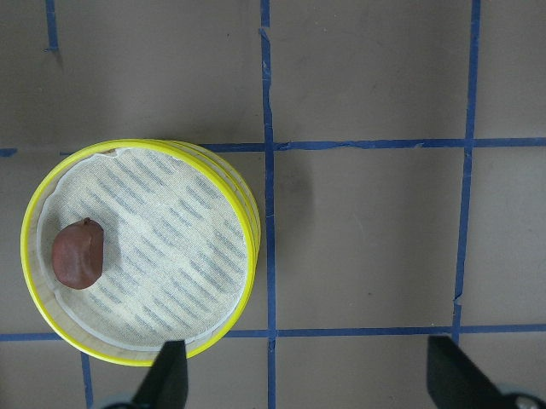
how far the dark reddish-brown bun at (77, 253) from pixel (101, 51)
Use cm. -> The direct distance between the dark reddish-brown bun at (77, 253) and pixel (101, 51) works out to 23.3 cm.
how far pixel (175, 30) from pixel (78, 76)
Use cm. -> The direct distance between pixel (175, 30) and pixel (78, 76) works out to 12.4 cm.
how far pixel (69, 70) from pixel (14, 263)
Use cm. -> The direct distance between pixel (69, 70) and pixel (14, 263) works out to 25.0 cm.
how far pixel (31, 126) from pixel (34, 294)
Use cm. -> The direct distance between pixel (31, 126) and pixel (34, 294) works out to 20.7 cm.
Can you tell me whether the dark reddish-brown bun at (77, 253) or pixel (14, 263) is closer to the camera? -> Between the dark reddish-brown bun at (77, 253) and pixel (14, 263), the one that comes first in depth is the dark reddish-brown bun at (77, 253).
